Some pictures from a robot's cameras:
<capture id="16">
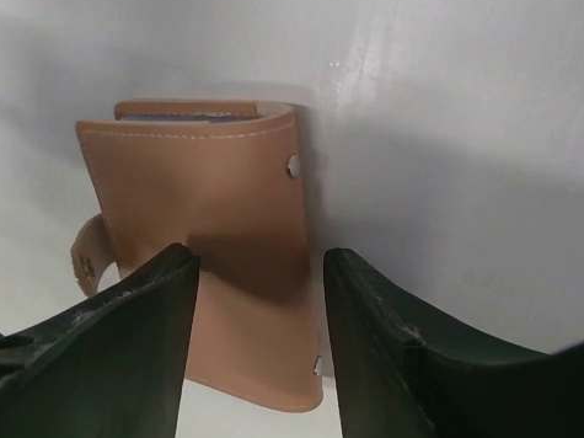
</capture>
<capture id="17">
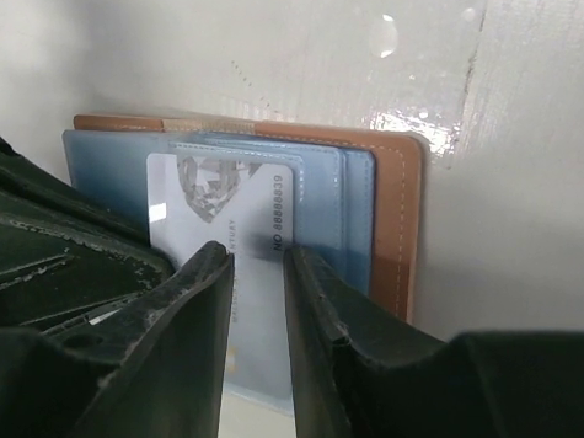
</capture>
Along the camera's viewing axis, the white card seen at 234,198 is 16.3 cm out.
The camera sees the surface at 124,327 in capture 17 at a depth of 7.9 cm.
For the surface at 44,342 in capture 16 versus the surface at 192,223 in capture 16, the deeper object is the surface at 192,223 in capture 16.
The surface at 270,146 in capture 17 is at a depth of 14.6 cm.
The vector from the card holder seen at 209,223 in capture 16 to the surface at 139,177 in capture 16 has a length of 2.6 cm.
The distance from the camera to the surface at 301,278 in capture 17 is 11.0 cm.
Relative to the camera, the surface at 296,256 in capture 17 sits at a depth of 12.7 cm.
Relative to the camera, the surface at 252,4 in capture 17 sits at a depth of 14.3 cm.
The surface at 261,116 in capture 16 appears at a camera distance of 13.7 cm.
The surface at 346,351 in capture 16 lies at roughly 11.2 cm from the camera.
